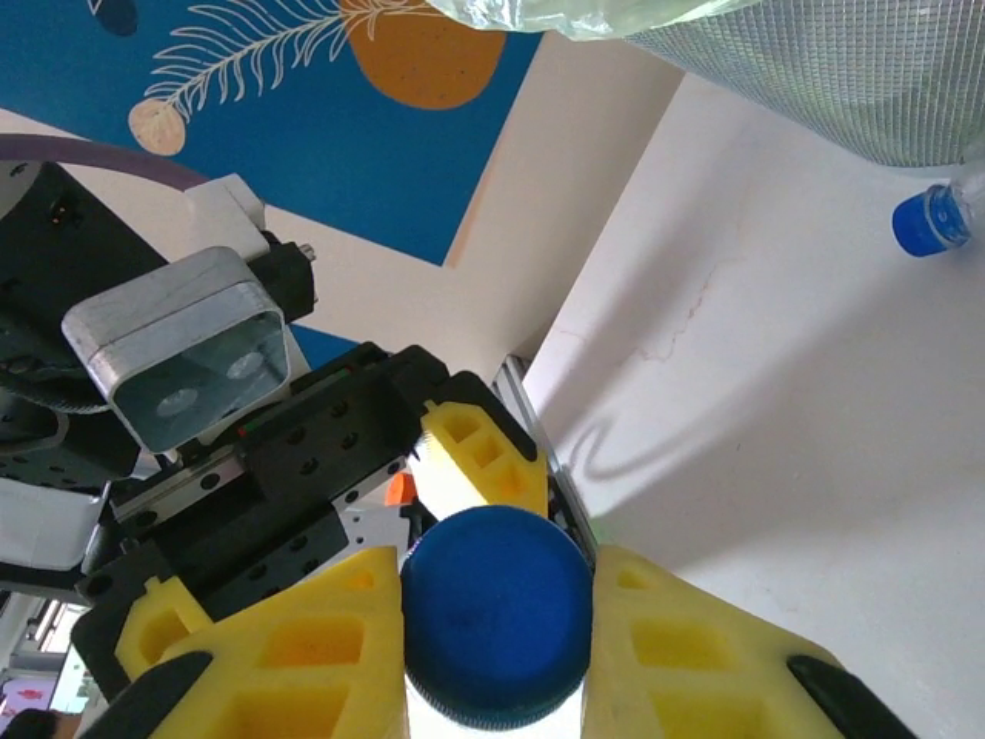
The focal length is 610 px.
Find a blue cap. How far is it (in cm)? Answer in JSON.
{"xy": [928, 224], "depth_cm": 27.7}
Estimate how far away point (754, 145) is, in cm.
45.8
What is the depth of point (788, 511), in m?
0.346
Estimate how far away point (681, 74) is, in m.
0.624
